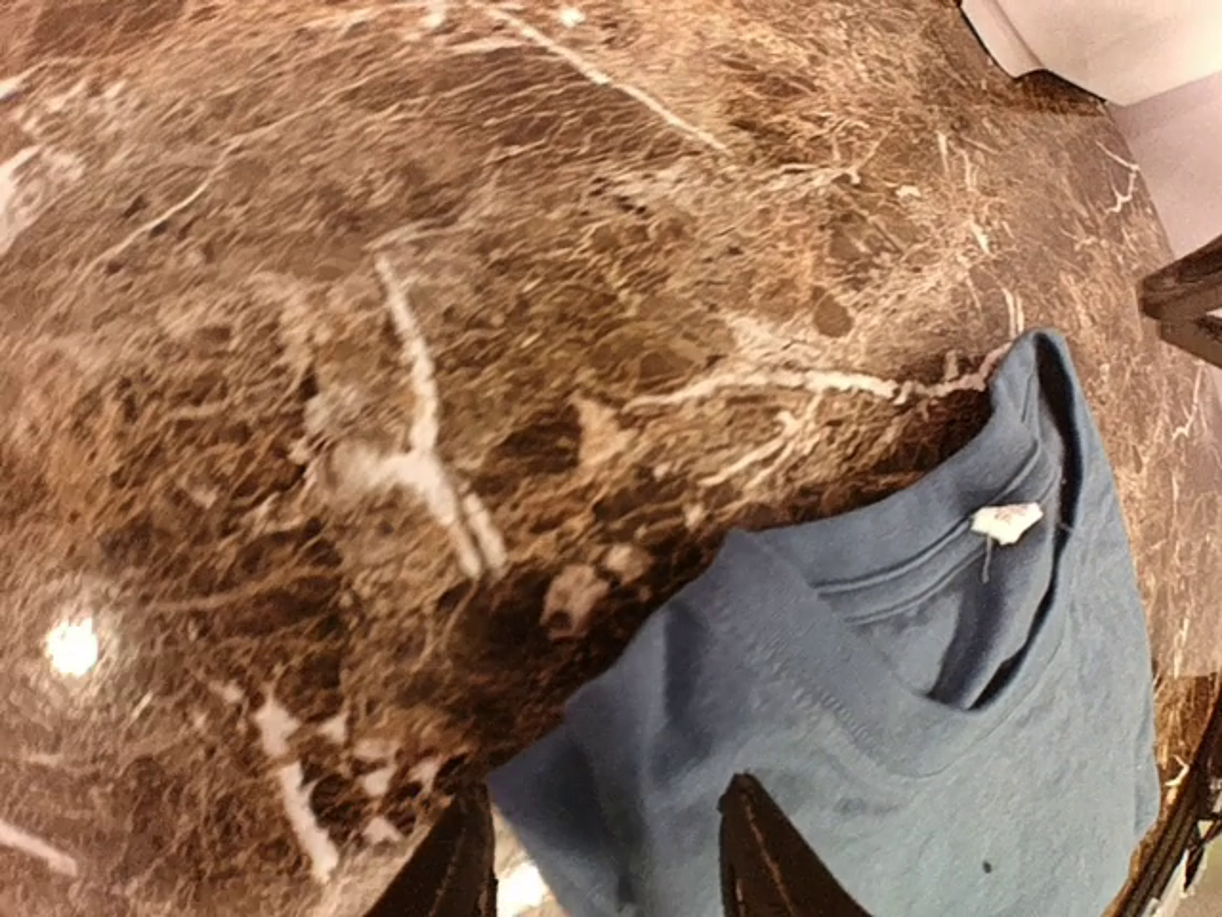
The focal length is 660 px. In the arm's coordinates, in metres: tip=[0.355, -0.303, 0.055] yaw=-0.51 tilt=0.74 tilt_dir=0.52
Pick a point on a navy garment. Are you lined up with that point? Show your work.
Navy garment: pixel (944, 715)
Spot straight below the gripper: (563, 777)
Offset right in the picture ≈ 0.090 m
Offset up in the picture ≈ 0.000 m
Picture right, in the arm's axes = (cos(yaw), sin(yaw)) = (cos(-0.51), sin(-0.51)) = (0.873, -0.488)
Picture up, in the arm's axes = (-sin(yaw), cos(yaw)) = (0.488, 0.873)
Move = offset right · picture right + offset up · picture up = 0.090 · (0.873, -0.488) + 0.000 · (0.488, 0.873) = (0.079, -0.044) m
Target = tip + move = (0.355, -0.303) + (0.079, -0.044) = (0.434, -0.347) m
Distance to move = √(0.079² + (-0.044)²) = 0.090 m
Lined up (within 0.02 m)? 0.090 ≥ 0.02, so no
